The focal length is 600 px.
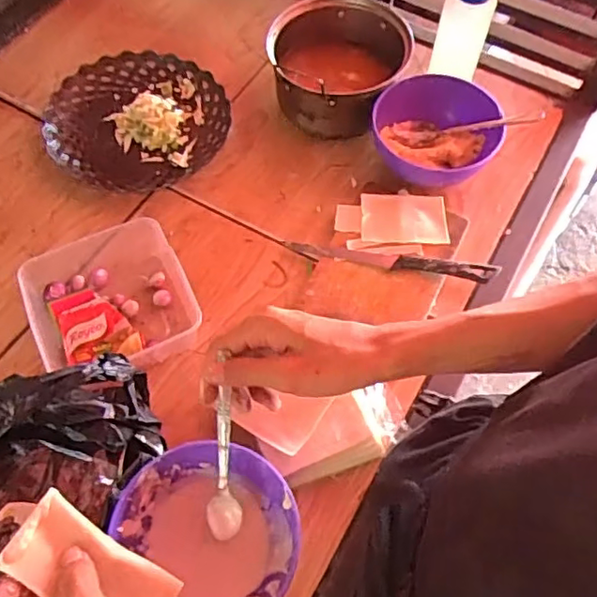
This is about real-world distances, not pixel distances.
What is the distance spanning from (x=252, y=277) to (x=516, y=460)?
1.354 ft

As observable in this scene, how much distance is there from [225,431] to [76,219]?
37.4 cm

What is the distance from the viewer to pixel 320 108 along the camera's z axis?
2.342ft

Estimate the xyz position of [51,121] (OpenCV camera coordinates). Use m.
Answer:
(-0.319, -0.228, 0.772)

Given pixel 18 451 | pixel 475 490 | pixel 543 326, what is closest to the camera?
pixel 475 490

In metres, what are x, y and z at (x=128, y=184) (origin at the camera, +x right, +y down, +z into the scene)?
(-0.213, -0.143, 0.749)

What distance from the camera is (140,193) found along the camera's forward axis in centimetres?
73.1

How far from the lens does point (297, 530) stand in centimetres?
49.8

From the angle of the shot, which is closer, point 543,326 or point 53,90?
point 543,326

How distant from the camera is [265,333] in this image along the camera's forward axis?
1.445ft

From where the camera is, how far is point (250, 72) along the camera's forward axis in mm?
845

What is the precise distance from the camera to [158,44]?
858mm

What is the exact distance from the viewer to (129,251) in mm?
689

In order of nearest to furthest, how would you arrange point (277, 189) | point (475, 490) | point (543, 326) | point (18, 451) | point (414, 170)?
point (475, 490) → point (543, 326) → point (18, 451) → point (414, 170) → point (277, 189)

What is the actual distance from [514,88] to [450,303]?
360mm

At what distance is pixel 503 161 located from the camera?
78.3 cm

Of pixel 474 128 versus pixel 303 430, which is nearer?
pixel 303 430

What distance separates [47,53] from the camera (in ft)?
2.710

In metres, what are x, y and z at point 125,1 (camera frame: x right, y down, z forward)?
(-0.259, -0.445, 0.898)

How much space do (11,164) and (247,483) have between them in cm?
52.0

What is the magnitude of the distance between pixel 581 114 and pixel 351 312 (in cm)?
44.2

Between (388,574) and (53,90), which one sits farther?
(53,90)

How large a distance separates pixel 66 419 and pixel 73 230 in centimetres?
27.8
